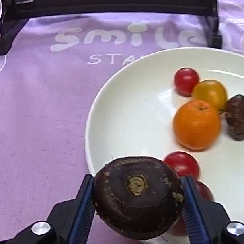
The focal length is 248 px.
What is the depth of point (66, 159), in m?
0.224
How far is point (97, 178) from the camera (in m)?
0.109
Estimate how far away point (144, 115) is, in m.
0.255
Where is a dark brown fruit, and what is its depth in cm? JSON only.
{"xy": [138, 197], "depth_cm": 10.1}
